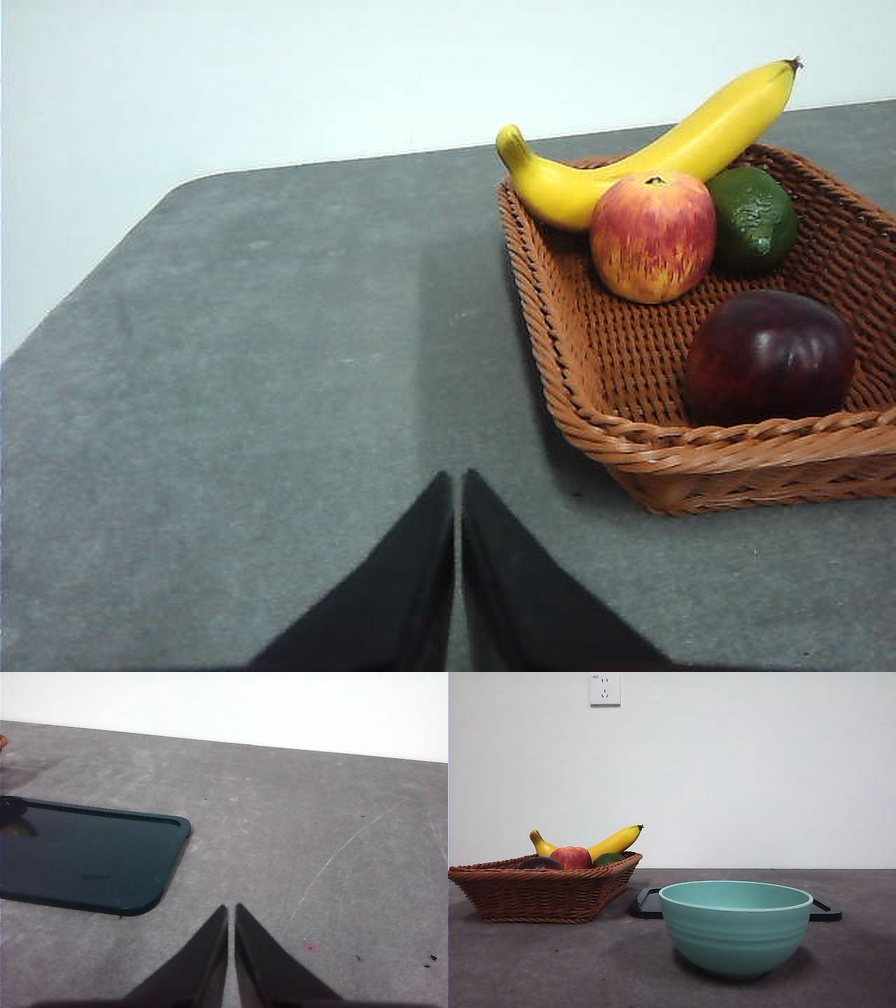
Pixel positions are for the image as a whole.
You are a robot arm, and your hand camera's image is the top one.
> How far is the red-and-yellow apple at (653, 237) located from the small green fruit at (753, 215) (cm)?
Somewhere around 6.6 cm.
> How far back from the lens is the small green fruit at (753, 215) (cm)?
Roughly 35.7 cm.
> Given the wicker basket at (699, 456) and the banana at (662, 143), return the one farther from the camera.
The banana is the more distant one.
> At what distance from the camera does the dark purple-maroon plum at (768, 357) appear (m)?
It's roughly 0.245 m from the lens.
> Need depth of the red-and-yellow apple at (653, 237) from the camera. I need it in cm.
The depth is 33.8 cm.
